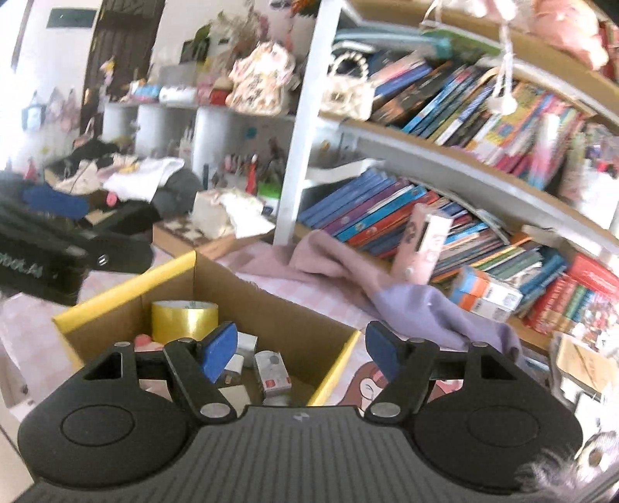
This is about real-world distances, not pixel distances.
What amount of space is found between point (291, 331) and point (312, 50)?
0.531m

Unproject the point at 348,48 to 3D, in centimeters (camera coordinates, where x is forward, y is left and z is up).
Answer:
(46.8, -9.9, 42.5)

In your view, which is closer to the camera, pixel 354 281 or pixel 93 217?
pixel 354 281

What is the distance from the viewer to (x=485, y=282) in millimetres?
477

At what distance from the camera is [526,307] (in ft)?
1.628

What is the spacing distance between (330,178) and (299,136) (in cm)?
11.2

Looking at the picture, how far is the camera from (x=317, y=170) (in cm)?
60.6

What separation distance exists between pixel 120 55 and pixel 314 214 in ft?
5.847

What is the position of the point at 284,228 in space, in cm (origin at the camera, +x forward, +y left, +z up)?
(65.1, 3.6, 6.8)

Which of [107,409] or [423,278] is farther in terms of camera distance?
[423,278]

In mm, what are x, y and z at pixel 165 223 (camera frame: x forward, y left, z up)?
(565, 287, 73)

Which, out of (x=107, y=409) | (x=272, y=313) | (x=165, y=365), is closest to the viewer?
(x=107, y=409)

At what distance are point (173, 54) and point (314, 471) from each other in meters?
1.527

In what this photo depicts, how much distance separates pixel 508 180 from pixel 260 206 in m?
0.489

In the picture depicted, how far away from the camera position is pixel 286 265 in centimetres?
54.7

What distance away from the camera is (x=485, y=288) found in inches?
18.91

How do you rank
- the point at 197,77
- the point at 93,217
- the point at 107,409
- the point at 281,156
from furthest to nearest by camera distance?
the point at 197,77, the point at 281,156, the point at 93,217, the point at 107,409

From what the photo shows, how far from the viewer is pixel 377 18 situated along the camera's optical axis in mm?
471

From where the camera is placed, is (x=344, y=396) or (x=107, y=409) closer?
(x=107, y=409)

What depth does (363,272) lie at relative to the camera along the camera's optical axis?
1.662ft

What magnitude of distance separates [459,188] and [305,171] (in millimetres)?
391

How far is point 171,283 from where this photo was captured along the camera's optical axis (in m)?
0.335

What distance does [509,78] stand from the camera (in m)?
0.320
